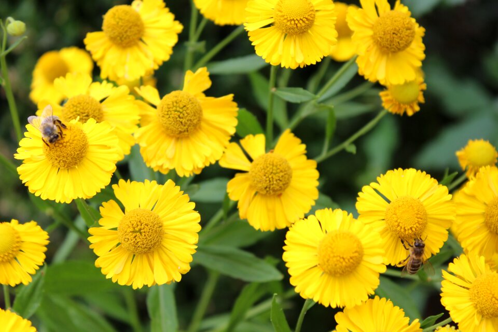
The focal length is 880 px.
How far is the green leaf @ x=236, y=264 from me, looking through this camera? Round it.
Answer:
It's about 37 centimeters away.
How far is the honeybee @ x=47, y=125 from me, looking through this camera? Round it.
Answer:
It's about 32 centimeters away.
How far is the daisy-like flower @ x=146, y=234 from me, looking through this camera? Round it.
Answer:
It's about 32 centimeters away.
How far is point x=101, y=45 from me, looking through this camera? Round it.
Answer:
It's about 37 centimeters away.
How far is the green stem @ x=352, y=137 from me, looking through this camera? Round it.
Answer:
It's about 37 centimeters away.
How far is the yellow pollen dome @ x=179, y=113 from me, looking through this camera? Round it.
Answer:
It's about 34 centimeters away.
